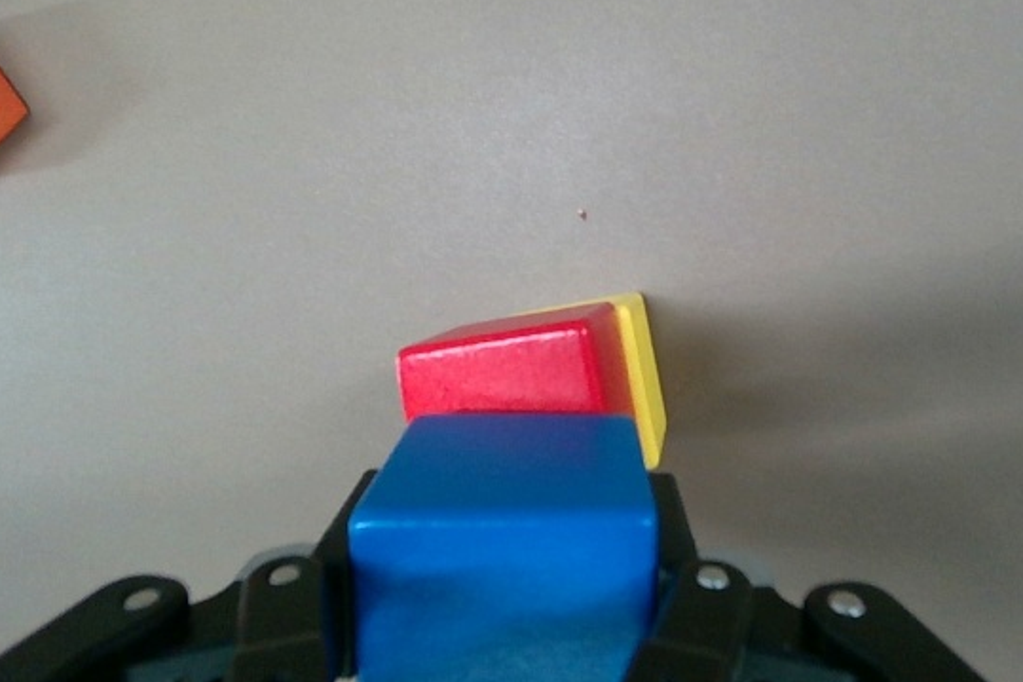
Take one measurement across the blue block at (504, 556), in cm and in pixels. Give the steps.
True size ~ 4.8 cm
Edge pixels: (352, 556), (655, 556)
Size in pixels = 655 - 352 = 303 px
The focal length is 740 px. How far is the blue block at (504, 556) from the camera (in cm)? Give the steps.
Depth = focal length * true size / size in pixels = 740 * 4.8 / 303 = 11.7 cm
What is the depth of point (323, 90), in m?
0.286
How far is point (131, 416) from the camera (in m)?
0.307
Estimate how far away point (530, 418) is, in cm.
15.5
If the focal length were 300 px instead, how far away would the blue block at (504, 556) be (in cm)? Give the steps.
Depth = focal length * true size / size in pixels = 300 * 4.8 / 303 = 4.8 cm
